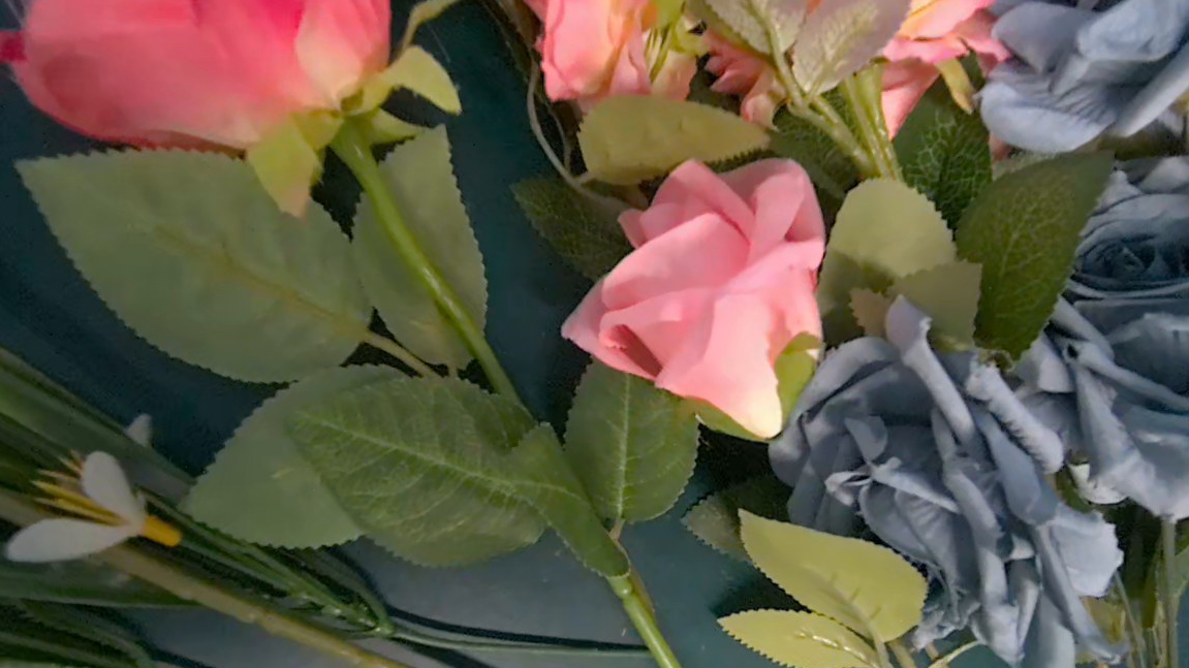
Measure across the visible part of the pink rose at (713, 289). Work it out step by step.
Physical size ≈ 5.4 cm
Edge pixels: (666, 390), (775, 159)
Size in pixels = √((775 − 666)² + (390 − 159)²) = 255 px
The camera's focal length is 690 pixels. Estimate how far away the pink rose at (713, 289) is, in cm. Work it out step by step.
Distance = focal length × physical size / size in pixels = 690 × 5.4 / 255 = 14.6 cm
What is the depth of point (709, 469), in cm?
19.9
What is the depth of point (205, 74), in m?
0.111
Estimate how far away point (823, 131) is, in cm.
15.8
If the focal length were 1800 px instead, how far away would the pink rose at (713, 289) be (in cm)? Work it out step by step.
Distance = focal length × physical size / size in pixels = 1800 × 5.4 / 255 = 38.1 cm
